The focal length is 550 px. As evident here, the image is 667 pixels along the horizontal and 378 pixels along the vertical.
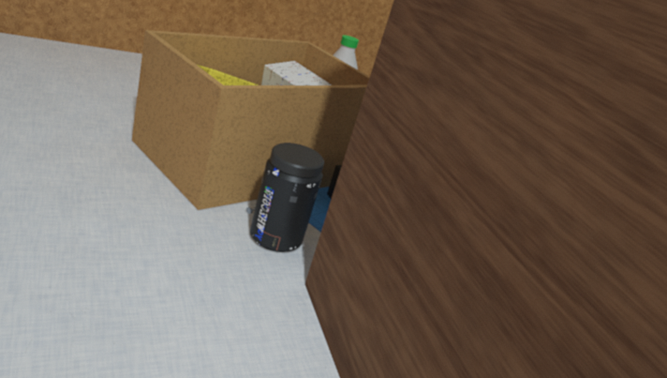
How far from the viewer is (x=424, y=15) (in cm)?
44.7

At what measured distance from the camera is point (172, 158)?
752 millimetres

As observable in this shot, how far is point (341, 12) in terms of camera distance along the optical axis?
1302 mm

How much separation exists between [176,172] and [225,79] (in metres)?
0.144

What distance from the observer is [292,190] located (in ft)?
2.114

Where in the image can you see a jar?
(287, 197)

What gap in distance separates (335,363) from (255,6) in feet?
2.961

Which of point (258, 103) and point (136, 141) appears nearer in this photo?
point (258, 103)

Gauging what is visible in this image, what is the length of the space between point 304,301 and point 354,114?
32.2 centimetres

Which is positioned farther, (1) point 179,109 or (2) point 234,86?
(1) point 179,109

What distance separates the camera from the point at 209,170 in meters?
0.699

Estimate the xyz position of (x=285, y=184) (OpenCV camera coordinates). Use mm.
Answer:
(-56, -5, 641)

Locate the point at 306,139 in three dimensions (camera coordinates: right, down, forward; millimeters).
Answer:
(-38, -71, 789)

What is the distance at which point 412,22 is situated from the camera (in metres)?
0.465

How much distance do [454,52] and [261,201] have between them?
339 mm

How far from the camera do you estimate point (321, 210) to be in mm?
809

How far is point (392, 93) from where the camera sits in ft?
1.602

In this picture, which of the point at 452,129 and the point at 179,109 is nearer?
the point at 452,129
